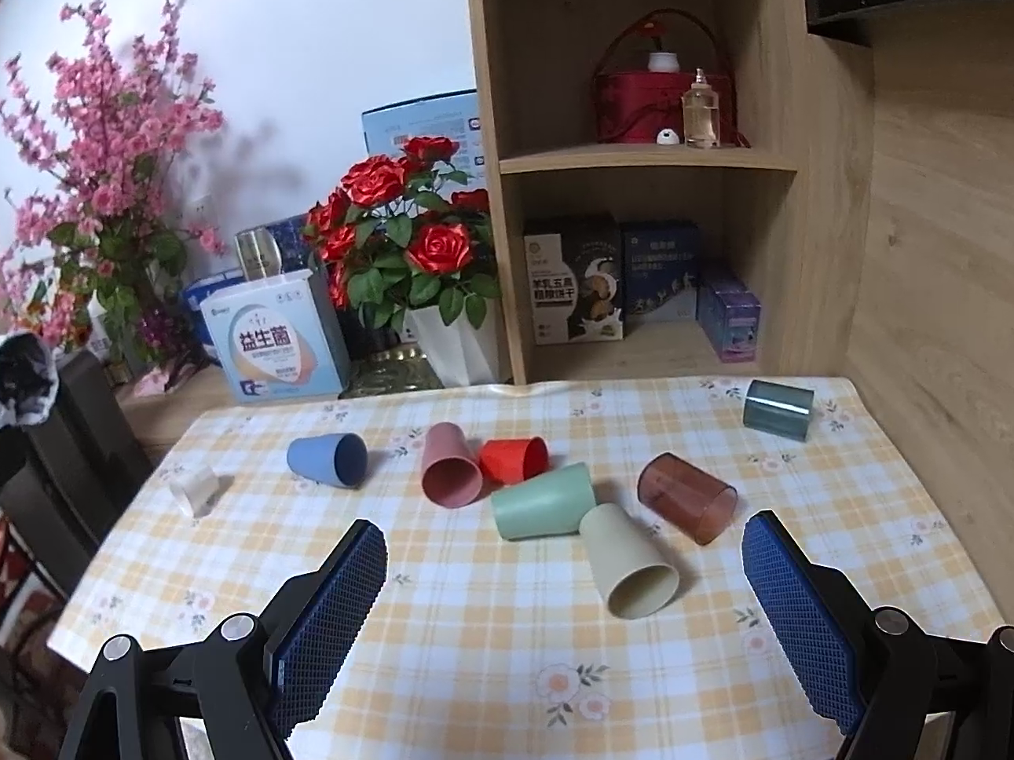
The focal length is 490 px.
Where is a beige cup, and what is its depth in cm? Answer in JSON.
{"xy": [617, 564], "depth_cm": 40.1}
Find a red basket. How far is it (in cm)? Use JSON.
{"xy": [635, 104], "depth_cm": 69.8}
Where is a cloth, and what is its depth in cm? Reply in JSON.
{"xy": [491, 674], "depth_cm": 37.7}
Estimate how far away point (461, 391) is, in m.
0.768
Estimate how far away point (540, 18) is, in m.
0.709
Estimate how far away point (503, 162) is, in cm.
56.8
